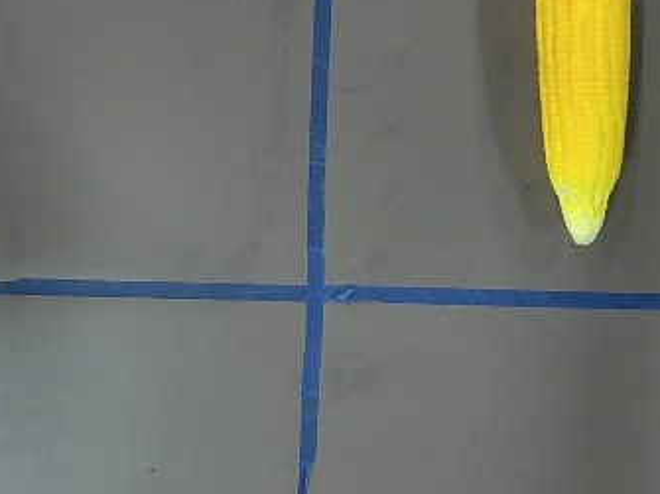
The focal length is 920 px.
pixel (550,481) depth estimate: 56.3 centimeters
pixel (462,327) camera range: 55.1 centimeters
distance from camera to pixel (278,8): 52.6 centimeters
viewer distance to pixel (213,335): 53.8 centimeters
